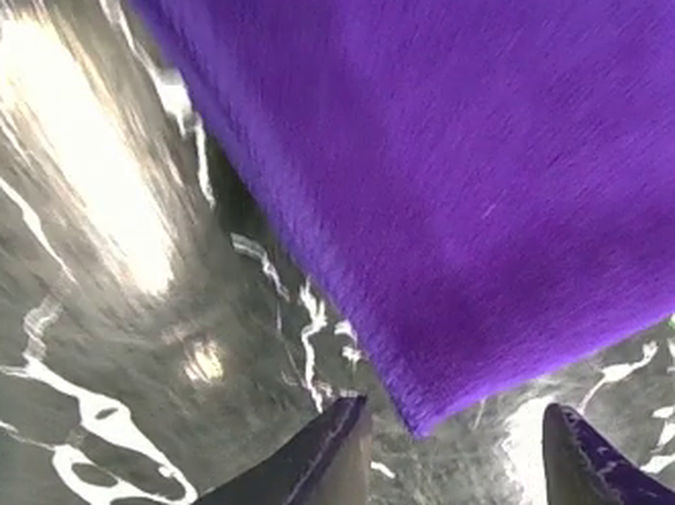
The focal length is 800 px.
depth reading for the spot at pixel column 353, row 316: 187 mm.
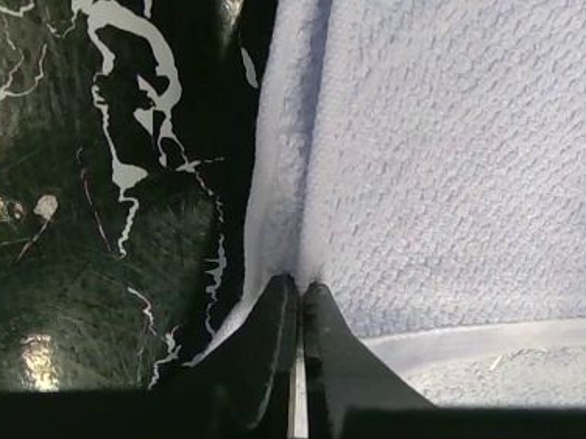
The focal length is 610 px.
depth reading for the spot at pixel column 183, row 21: 133 mm.
